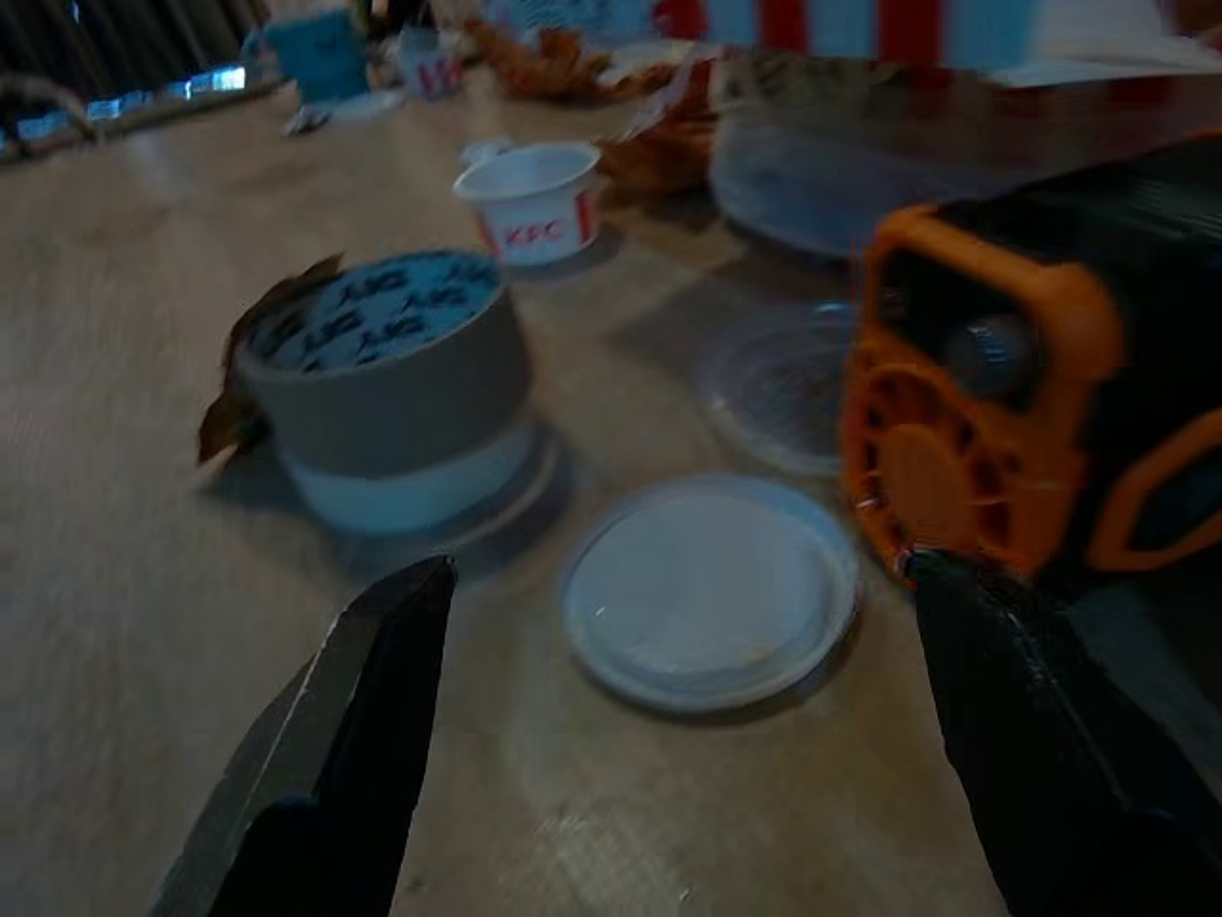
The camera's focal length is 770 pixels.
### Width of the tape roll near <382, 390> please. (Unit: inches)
2.9 in

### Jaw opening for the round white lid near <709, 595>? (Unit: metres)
0.070 m

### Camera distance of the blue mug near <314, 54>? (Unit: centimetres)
76.2 cm

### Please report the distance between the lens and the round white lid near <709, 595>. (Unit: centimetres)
17.5 cm

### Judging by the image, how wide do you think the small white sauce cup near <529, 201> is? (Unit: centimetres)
6.2 cm

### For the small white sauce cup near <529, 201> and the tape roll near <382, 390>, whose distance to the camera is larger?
the small white sauce cup

